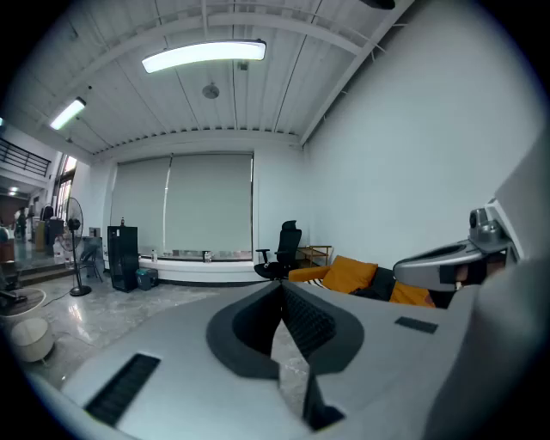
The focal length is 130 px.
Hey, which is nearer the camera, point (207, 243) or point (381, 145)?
point (381, 145)
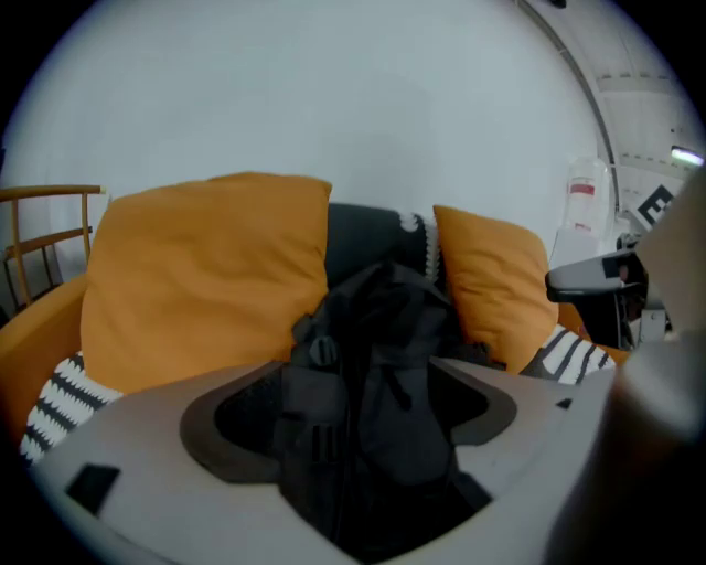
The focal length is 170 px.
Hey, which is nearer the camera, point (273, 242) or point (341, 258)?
point (273, 242)
